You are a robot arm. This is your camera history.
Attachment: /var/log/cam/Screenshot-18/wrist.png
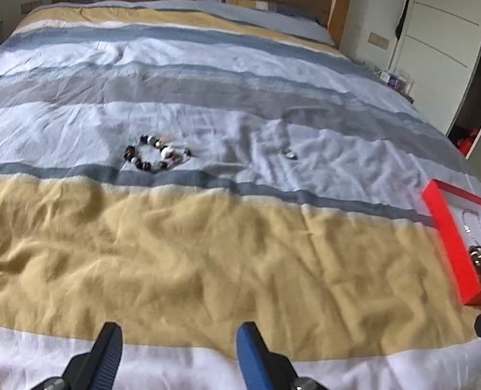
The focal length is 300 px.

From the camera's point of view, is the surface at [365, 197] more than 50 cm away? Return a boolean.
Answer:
False
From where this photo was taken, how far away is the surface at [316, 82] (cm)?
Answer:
74.3
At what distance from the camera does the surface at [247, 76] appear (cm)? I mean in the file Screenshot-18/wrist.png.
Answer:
65.5
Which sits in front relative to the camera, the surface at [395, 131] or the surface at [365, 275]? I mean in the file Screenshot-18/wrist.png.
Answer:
surface at [365, 275]
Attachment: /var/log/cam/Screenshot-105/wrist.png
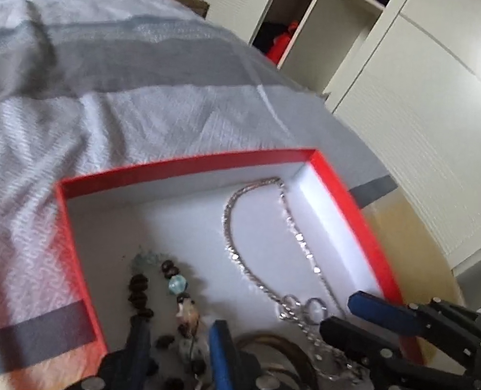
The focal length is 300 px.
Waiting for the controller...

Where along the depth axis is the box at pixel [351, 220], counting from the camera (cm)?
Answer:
23.1
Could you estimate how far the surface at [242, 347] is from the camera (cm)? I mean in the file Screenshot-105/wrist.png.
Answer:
15.1
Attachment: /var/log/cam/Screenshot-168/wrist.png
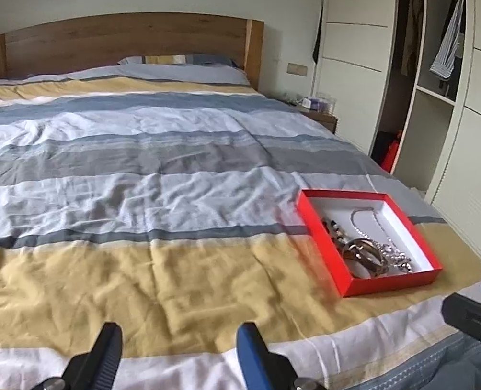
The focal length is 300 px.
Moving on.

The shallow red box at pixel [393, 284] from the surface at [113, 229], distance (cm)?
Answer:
41.4
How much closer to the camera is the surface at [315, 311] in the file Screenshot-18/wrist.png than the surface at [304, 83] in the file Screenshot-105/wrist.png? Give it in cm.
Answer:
128.0
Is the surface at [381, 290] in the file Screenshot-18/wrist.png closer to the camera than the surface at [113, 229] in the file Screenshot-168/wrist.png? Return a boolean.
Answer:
True
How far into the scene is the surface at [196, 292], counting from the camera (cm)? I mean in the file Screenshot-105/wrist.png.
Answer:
16.5
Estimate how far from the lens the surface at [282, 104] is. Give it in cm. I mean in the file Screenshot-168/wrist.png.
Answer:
135.1
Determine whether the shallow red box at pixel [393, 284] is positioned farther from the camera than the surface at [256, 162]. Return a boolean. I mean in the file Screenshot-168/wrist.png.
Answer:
False
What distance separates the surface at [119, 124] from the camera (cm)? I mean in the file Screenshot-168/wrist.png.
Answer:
83.6
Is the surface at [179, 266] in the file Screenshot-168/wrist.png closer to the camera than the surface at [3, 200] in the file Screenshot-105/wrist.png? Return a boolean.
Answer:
False
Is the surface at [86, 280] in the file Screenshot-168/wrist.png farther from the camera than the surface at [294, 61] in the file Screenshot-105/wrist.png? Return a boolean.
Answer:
False
